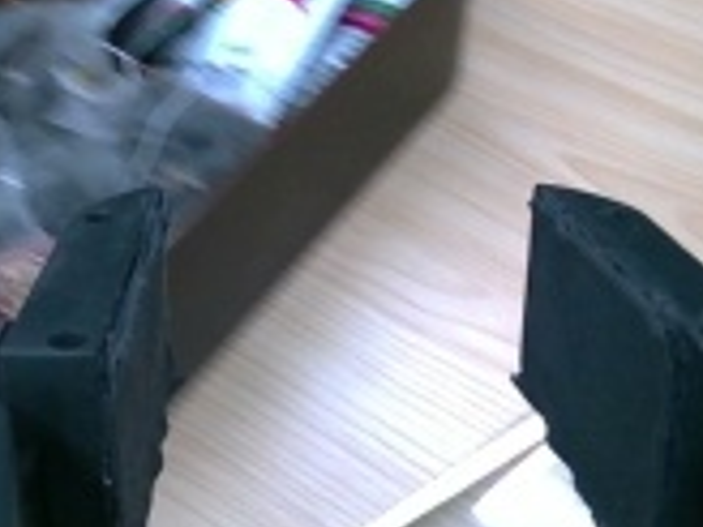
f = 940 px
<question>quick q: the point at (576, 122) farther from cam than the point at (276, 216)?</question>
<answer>Yep</answer>
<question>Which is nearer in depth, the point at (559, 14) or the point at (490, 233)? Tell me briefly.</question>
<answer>Should be the point at (490, 233).</answer>
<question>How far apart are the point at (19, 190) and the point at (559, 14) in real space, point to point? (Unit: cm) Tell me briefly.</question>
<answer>About 21.7 cm apart.</answer>
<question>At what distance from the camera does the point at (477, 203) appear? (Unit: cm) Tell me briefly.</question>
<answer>Estimated at 29.4 cm.</answer>
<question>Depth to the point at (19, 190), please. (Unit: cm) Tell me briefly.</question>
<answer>Roughly 22.4 cm from the viewpoint.</answer>
